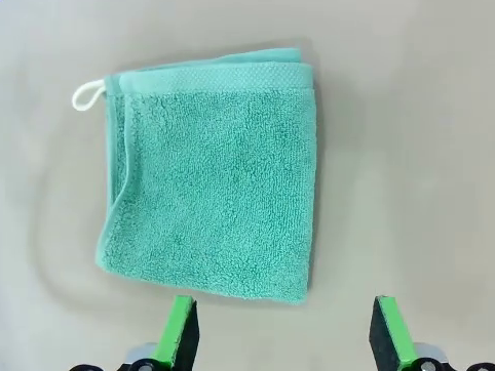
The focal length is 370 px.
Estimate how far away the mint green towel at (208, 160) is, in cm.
27.5
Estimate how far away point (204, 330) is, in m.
0.322
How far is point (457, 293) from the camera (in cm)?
25.3
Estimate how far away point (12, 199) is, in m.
0.372
